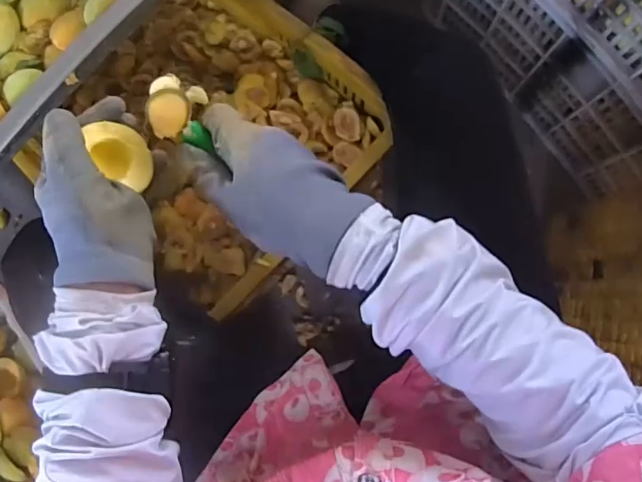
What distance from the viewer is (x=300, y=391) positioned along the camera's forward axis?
470 millimetres

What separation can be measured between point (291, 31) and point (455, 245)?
37.7 centimetres

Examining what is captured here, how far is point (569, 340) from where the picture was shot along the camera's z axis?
314 millimetres

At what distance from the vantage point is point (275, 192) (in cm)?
33.8

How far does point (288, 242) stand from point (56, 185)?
0.15 meters

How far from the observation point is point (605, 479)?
24.2 cm

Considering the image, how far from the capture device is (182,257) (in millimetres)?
628

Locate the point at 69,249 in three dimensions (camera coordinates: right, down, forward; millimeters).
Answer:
(-152, 4, 311)

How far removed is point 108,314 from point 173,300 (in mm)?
356

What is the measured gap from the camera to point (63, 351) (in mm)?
290

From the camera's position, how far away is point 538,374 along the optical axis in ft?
0.96

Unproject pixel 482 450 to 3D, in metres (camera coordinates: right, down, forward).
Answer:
(0.132, 0.158, 0.397)

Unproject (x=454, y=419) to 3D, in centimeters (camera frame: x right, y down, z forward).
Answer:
(11.4, 14.2, 42.9)

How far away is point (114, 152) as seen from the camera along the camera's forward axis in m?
0.36

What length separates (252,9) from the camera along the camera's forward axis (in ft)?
2.04
